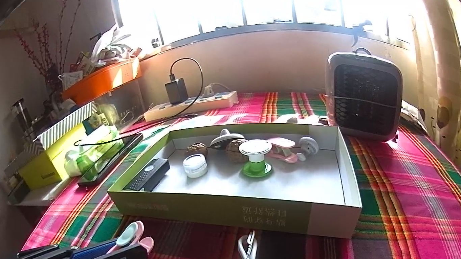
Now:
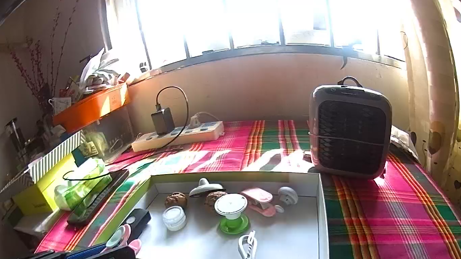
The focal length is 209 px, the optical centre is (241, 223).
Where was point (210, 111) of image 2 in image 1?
[223, 83]
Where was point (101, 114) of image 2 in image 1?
[113, 85]
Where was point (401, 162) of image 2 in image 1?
[412, 133]
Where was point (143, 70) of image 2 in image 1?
[155, 46]
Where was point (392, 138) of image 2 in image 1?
[402, 110]
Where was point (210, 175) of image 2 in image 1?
[230, 127]
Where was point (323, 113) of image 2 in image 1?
[338, 75]
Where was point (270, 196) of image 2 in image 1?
[292, 143]
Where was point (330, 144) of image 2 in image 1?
[345, 104]
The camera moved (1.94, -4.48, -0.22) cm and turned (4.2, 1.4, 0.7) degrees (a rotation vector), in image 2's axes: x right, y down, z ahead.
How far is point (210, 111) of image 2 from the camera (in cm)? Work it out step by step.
Match in image 1: (223, 83)
Lens distortion: too large to triangulate
Depth ≈ 56.1 cm
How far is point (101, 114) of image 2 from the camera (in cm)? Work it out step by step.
Match in image 1: (113, 85)
Lens distortion: too large to triangulate
Depth ≈ 43.1 cm
